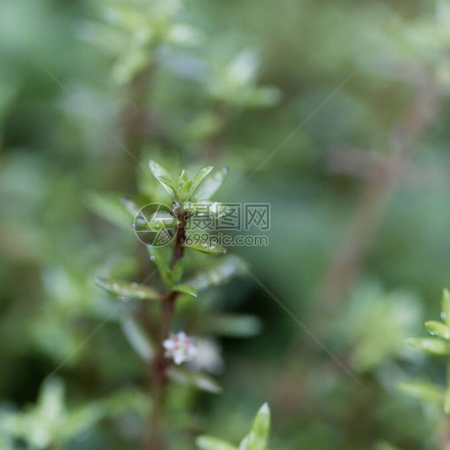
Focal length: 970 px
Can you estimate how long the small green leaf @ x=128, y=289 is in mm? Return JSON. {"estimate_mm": 10}
